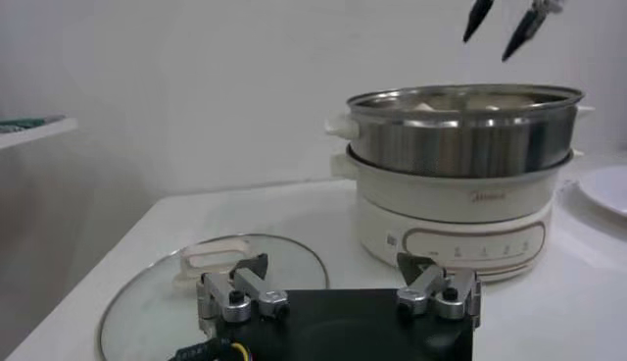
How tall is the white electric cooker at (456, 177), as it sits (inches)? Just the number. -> 8.6
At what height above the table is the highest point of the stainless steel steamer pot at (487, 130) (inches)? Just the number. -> 8.7
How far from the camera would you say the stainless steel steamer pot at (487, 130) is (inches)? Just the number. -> 12.8
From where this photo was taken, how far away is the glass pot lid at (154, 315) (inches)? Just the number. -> 15.5
